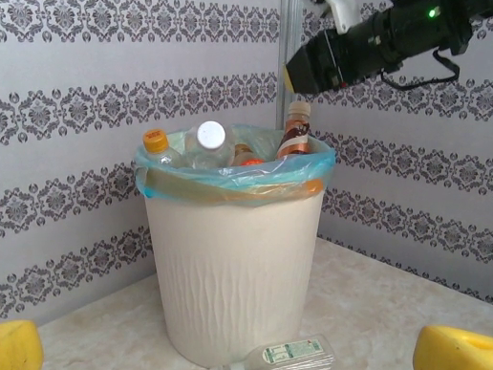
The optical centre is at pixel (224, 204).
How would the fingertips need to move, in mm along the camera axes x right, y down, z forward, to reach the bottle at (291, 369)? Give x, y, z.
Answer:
(85, 176, 385)
